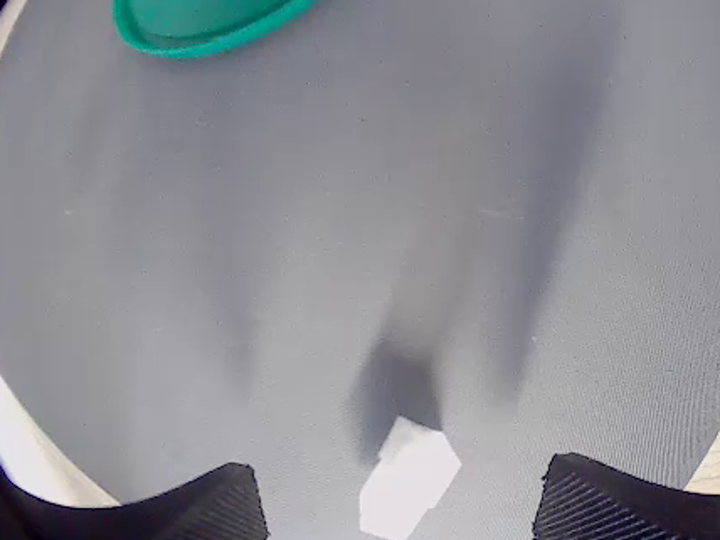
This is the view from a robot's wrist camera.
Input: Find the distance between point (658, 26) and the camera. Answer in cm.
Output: 8.5
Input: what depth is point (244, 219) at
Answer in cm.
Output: 10.4
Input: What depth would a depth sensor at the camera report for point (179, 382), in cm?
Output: 11.2
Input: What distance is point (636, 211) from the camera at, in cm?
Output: 9.3
